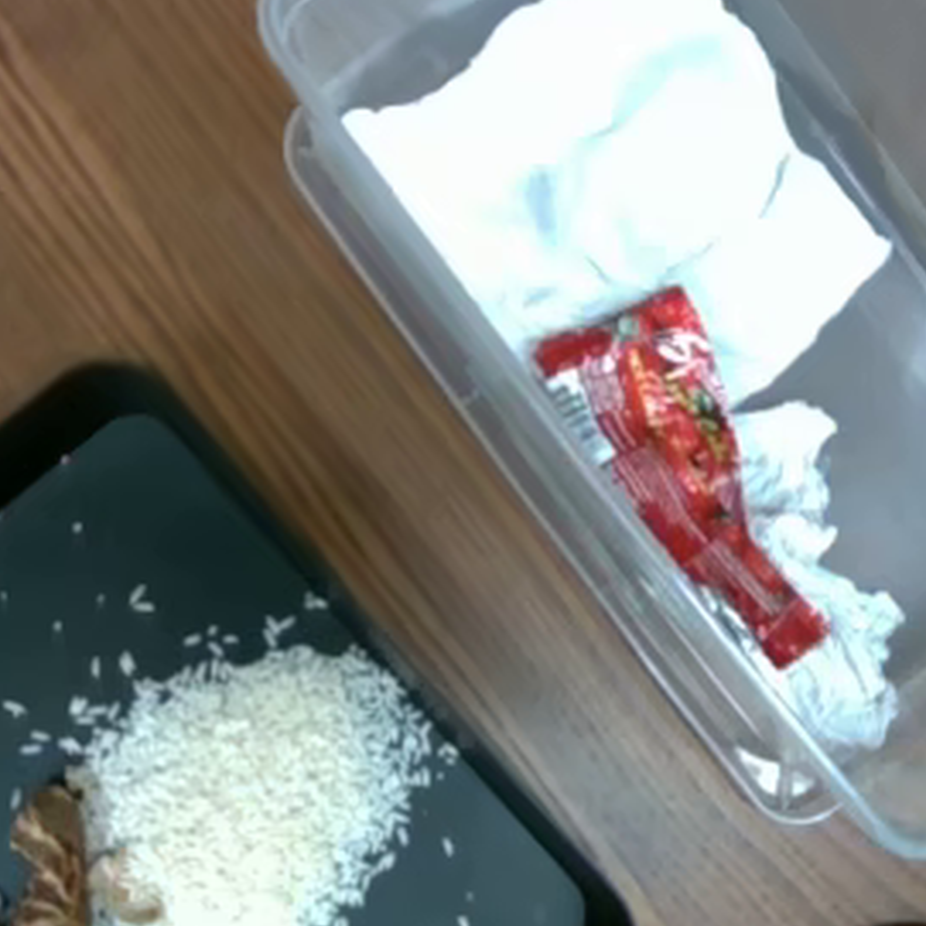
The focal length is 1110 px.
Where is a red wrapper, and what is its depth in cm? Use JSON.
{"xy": [630, 370], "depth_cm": 37.8}
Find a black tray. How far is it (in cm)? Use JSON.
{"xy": [90, 507], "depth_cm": 38.3}
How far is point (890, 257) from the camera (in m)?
0.43
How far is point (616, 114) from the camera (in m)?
0.40
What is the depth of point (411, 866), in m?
0.40
